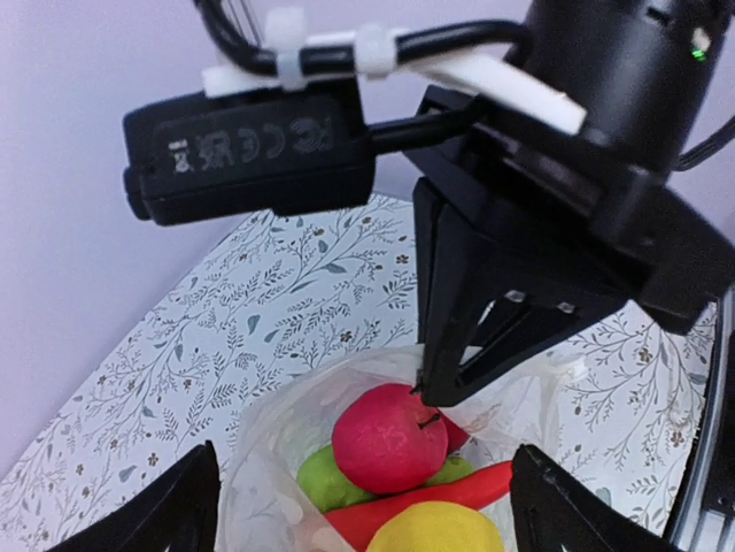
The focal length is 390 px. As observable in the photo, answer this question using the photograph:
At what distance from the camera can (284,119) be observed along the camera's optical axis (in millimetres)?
64

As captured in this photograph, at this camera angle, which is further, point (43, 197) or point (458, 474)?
point (43, 197)

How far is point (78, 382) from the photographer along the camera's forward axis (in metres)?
0.501

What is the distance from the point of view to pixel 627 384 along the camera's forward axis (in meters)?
0.305

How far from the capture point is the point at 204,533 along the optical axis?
79mm

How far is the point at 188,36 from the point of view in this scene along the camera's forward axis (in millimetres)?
492

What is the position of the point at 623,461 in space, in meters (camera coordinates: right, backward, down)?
(0.224, -0.260, 0.165)

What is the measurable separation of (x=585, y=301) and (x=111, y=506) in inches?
20.24

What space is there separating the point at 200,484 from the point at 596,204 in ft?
0.346

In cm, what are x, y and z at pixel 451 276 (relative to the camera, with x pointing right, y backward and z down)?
(2.2, -9.7, 0.1)

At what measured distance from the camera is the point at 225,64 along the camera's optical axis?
5.9 cm

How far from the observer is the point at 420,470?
8.54 inches

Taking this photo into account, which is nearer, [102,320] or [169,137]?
[169,137]

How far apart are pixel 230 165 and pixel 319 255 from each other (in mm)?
481

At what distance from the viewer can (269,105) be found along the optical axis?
0.063 m

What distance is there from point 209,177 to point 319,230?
522 mm

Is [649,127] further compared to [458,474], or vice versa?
[458,474]
